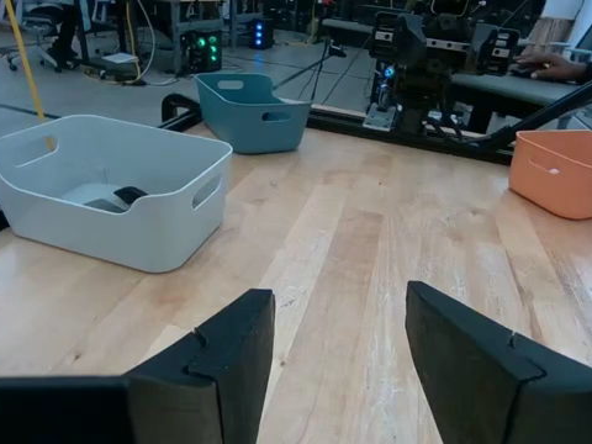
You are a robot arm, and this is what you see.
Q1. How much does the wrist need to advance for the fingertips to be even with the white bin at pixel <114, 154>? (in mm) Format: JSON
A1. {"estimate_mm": 351}

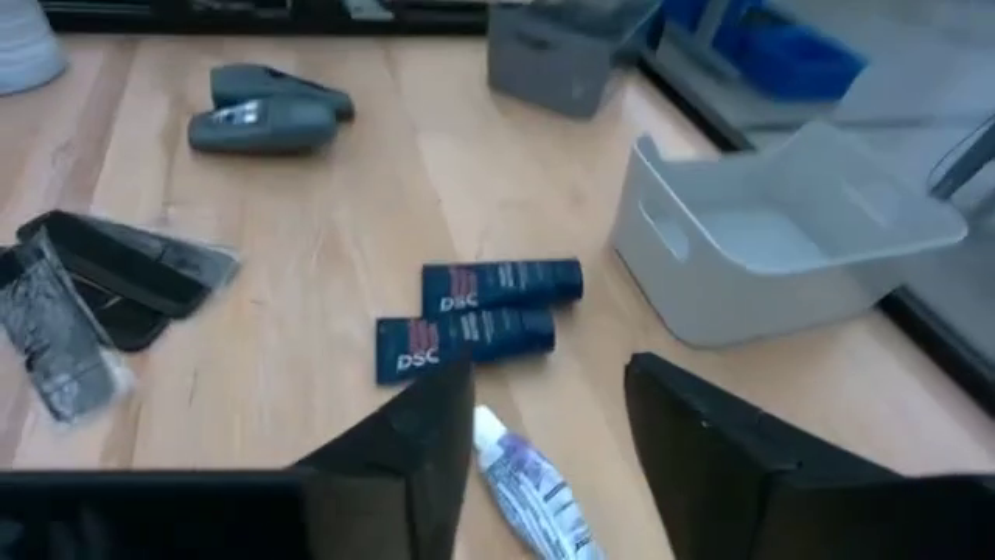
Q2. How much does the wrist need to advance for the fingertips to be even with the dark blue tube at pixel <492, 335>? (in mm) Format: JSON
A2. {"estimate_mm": 158}

